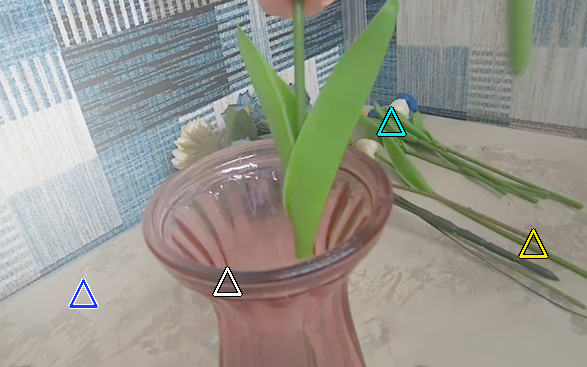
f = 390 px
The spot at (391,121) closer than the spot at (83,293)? No.
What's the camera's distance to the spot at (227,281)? 121 millimetres.
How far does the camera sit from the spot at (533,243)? 445 millimetres.
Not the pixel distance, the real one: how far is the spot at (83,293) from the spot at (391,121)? 514 millimetres.
